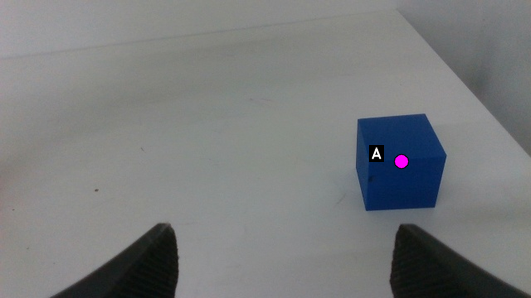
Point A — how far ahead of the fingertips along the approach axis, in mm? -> 136
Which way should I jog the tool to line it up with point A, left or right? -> right
